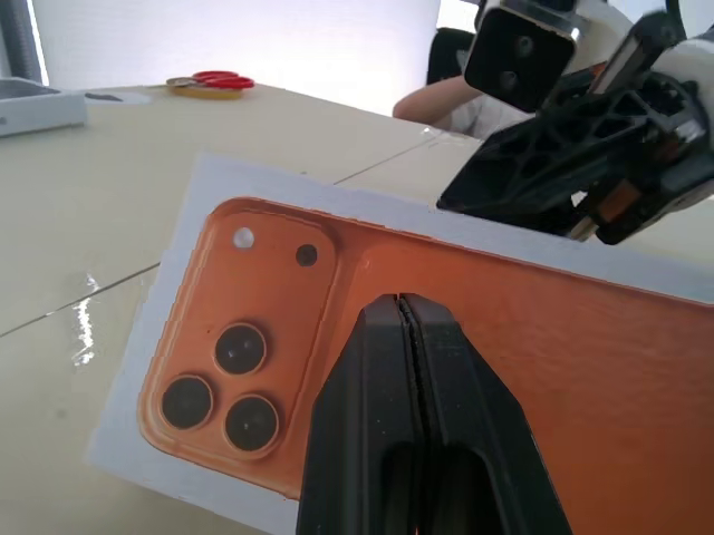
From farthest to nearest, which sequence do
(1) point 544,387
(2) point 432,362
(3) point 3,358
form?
(3) point 3,358, (1) point 544,387, (2) point 432,362

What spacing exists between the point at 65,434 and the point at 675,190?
213 millimetres

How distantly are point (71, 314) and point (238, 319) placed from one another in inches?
4.76

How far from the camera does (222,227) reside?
0.420 feet

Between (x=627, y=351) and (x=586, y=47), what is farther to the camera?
(x=586, y=47)

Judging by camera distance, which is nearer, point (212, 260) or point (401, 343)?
point (401, 343)

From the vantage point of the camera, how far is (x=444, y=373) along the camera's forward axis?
6.6 cm

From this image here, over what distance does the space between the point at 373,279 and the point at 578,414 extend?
0.06 meters

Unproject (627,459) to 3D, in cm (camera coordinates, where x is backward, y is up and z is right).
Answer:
(-10.1, -4.4, 6.3)

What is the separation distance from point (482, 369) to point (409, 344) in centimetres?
1.2

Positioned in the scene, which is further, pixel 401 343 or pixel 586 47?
pixel 586 47

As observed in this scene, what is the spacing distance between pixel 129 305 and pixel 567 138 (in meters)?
0.20

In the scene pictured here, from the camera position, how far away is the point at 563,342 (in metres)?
0.11

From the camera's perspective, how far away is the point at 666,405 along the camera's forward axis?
10.4 cm

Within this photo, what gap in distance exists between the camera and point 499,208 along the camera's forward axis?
12.9 cm

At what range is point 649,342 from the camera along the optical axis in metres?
0.11

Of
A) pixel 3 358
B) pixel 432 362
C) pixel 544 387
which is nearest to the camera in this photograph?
pixel 432 362

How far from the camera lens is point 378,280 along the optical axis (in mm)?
119

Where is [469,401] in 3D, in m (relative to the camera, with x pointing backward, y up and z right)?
(-0.063, -0.019, 0.016)

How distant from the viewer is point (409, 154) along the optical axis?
1.717ft

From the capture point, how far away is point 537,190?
127 millimetres

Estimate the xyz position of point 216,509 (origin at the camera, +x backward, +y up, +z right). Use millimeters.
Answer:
(-110, -61, -36)

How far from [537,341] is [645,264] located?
3.7 cm
